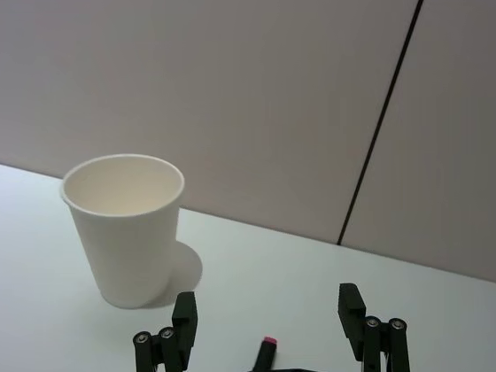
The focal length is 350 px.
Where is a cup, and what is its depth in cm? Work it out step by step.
Position in the image: (122, 197)
Edge pixels: (109, 155), (163, 289)
Apparent span = sqrt((163 - 109)^2 + (289 - 155)^2) = 144 px
Physical span: about 12.6 cm
Depth = focal length * physical span / apparent span = 350 * 12.6 / 144 = 30.6 cm
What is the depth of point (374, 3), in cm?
26.9
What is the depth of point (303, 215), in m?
0.401
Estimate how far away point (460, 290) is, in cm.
37.9
